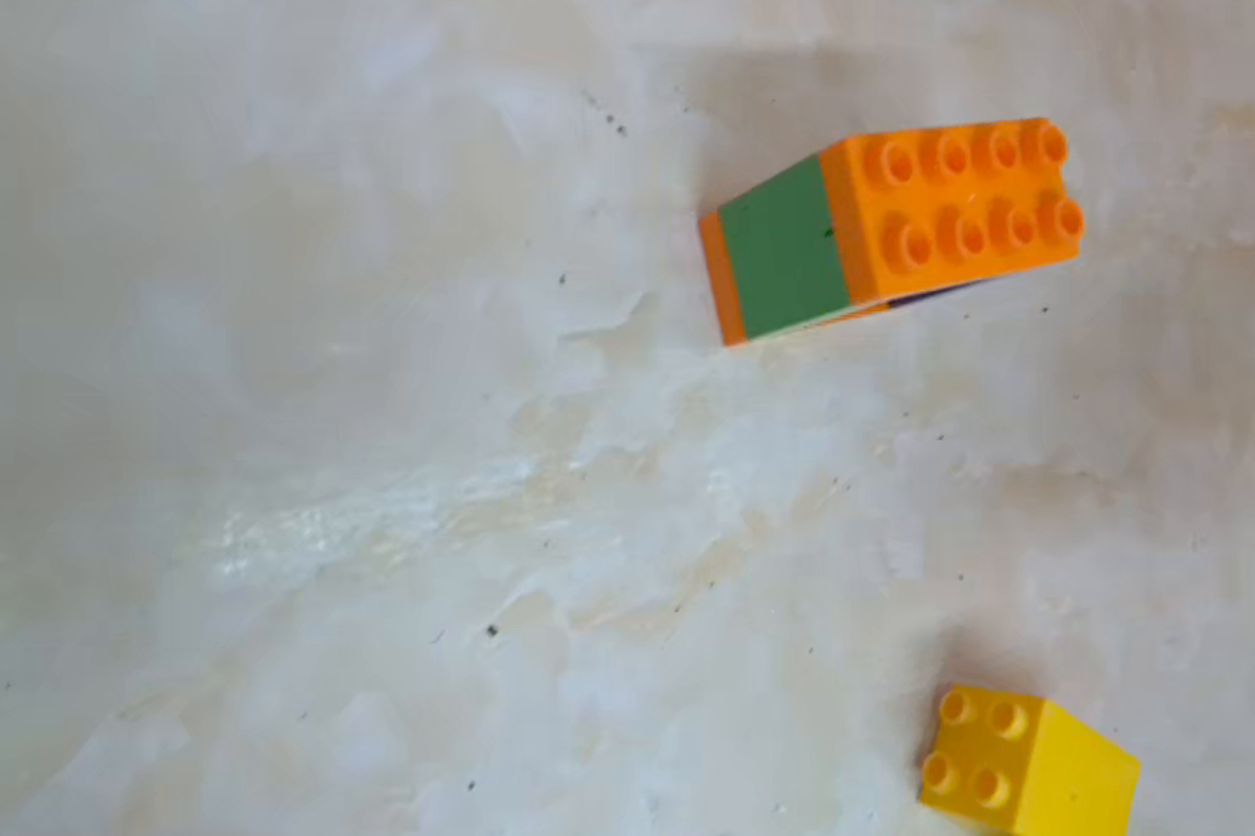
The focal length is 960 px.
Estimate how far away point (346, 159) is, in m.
0.20
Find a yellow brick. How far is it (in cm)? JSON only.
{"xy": [1019, 773], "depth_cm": 23.2}
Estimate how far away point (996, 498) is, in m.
0.28
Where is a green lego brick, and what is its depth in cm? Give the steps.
Pixel: (779, 222)
Edge pixels: (767, 181), (799, 324)
Size in the image = √((799 - 767)² + (324 - 181)²) = 147 px
Actual size ≈ 3.1 cm
Distance from the camera = focal length · actual size / size in the image = 960 · 3.1 / 147 = 20.2 cm
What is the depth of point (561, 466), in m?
0.22
